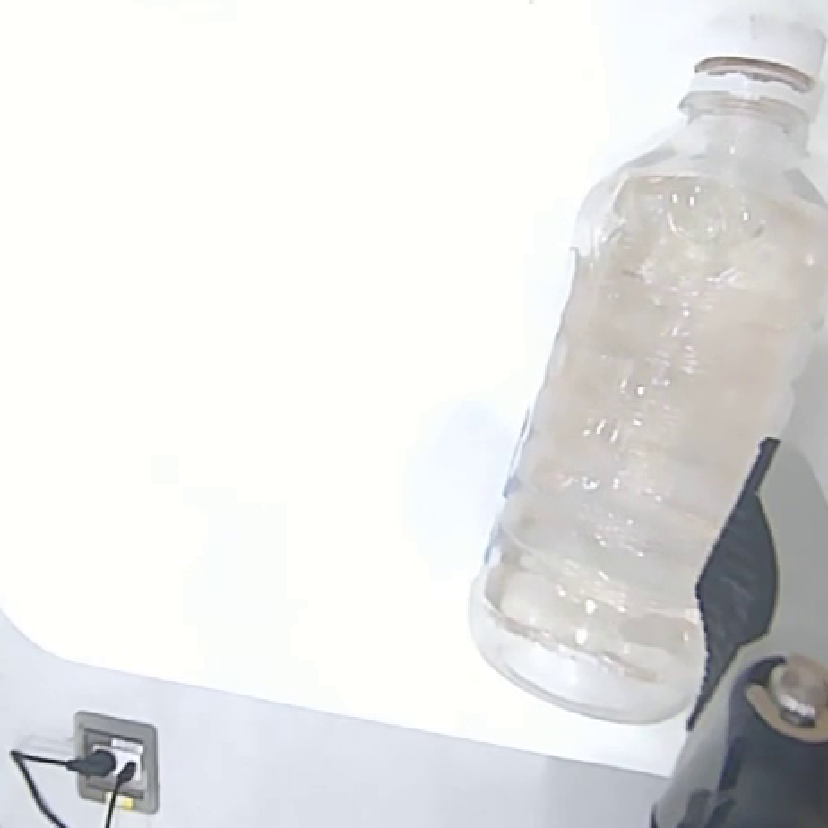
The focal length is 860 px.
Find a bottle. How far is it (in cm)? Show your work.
Position in the image: (705, 250)
Edges: (554, 701), (786, 24)
Span in the image = sqrt((786 - 554)^2 + (701 - 24)^2) = 716 px
Physical span ≈ 17.8 cm
Depth = focal length * physical span / span in the image = 860 * 17.8 / 716 = 21.4 cm
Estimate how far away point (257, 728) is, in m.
0.991
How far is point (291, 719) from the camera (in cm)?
97.8
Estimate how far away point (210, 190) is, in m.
0.300
